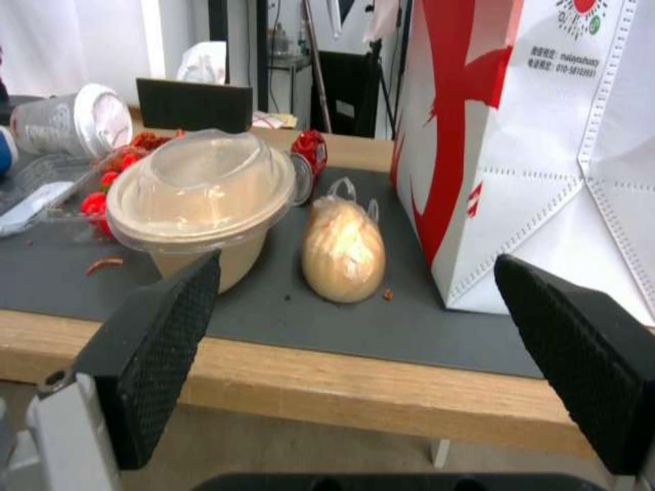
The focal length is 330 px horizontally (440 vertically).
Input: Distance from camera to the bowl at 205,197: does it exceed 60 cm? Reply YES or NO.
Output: NO
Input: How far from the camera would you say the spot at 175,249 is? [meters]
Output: 0.237 m
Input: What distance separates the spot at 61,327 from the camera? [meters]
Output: 0.252 m
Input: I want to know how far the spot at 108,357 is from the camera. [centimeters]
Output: 7.5 cm
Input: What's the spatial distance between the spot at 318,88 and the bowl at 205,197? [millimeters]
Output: 2537 mm
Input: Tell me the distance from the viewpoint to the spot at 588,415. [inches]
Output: 3.2 in
